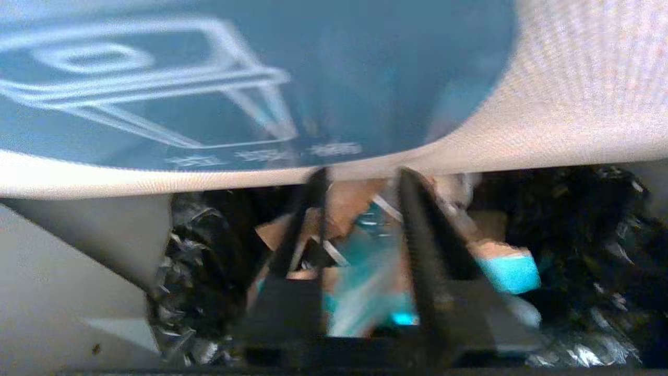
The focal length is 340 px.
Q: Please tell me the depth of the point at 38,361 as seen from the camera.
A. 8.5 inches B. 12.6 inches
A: A
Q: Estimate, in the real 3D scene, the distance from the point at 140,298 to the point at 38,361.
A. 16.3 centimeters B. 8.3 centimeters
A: B
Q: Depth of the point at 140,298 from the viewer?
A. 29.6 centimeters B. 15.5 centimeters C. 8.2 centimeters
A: A
